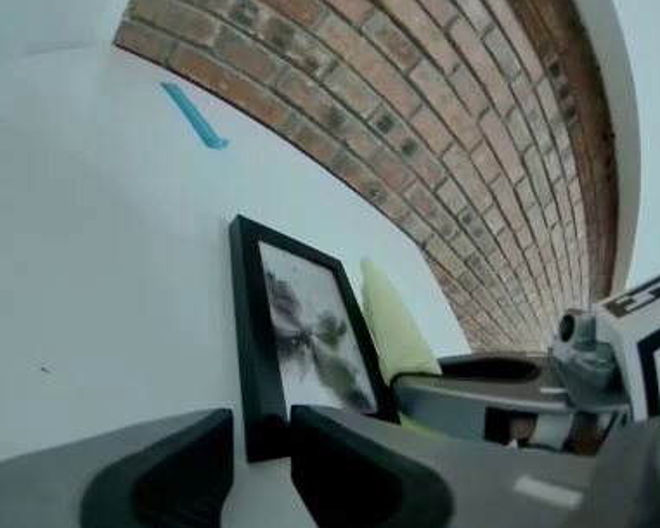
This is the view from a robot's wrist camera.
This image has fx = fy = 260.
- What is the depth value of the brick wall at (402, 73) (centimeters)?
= 44.7
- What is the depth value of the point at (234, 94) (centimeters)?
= 40.4
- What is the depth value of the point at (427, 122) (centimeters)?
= 52.1
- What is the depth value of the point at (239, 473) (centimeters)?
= 8.3
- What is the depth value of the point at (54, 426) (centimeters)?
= 4.4
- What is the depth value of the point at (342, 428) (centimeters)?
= 7.0
